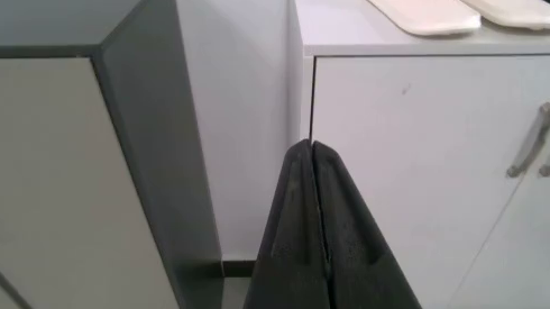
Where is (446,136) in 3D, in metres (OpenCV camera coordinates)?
(0.171, -0.018, 0.362)

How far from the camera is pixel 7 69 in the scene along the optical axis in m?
0.319

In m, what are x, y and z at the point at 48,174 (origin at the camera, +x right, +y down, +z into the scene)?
(-0.236, 0.021, 0.384)

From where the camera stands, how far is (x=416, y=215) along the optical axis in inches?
16.81

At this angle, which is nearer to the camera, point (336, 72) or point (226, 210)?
point (336, 72)

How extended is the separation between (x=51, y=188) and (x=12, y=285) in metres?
0.213

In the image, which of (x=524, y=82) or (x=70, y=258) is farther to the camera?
(x=70, y=258)

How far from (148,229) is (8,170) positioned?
6.14 inches

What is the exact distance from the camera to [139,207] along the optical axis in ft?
1.368

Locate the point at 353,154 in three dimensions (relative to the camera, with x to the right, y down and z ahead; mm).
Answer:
(80, 0, 373)

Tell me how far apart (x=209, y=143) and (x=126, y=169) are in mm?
294

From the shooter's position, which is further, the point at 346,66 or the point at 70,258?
the point at 70,258

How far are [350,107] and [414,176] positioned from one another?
11.4cm

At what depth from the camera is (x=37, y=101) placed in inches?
13.22

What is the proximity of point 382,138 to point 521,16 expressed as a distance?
0.161 metres

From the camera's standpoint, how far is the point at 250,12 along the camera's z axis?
1.789 ft

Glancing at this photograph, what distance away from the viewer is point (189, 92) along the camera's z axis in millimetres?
608

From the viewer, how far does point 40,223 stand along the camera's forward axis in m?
0.424

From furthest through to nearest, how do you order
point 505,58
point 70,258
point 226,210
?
1. point 226,210
2. point 70,258
3. point 505,58

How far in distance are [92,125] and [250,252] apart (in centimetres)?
59.1

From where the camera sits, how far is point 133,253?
45.5 cm

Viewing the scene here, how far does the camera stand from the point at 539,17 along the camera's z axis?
323 millimetres

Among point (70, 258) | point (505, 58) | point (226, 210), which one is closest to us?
point (505, 58)
